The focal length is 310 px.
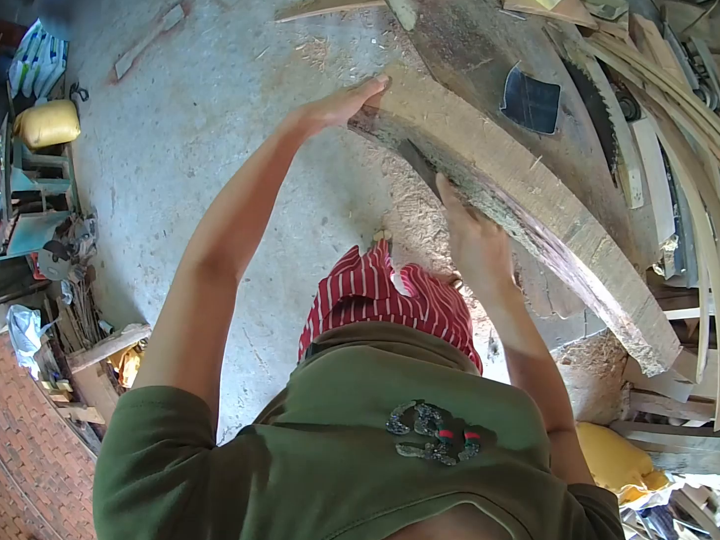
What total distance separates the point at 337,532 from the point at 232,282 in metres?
0.243

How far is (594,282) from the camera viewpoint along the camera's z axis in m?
0.378

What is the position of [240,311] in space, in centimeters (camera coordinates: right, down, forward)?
(-59.4, 20.4, 142.3)

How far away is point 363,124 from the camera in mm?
380

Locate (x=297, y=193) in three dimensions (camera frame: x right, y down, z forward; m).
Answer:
(-0.271, -0.330, 1.273)

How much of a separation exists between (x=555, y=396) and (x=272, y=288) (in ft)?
4.030

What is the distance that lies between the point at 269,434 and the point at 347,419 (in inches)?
1.97

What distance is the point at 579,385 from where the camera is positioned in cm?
128.5

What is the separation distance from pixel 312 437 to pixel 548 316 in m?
0.459

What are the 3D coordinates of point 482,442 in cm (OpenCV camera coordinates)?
(8.4, 11.8, 17.2)

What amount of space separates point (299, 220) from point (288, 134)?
100.8cm

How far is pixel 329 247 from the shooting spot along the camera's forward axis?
1303 mm

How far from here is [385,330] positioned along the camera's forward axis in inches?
14.77

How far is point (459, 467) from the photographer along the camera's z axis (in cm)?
15.3

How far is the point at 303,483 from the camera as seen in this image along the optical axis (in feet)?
0.426

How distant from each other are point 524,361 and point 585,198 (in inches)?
11.76

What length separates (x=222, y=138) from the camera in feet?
4.132

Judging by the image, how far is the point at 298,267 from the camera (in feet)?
4.336
